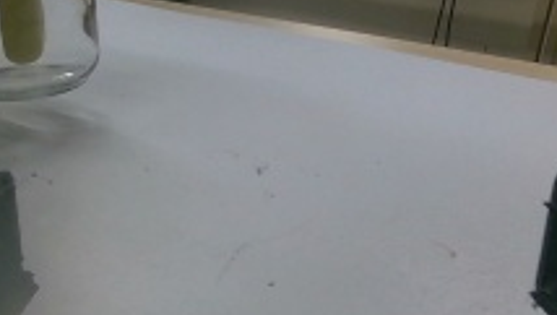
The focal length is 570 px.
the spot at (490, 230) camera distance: 10.0 in
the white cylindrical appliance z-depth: No white cylindrical appliance visible
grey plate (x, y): Not in the image
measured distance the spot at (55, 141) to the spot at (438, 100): 9.5 in
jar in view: Yes
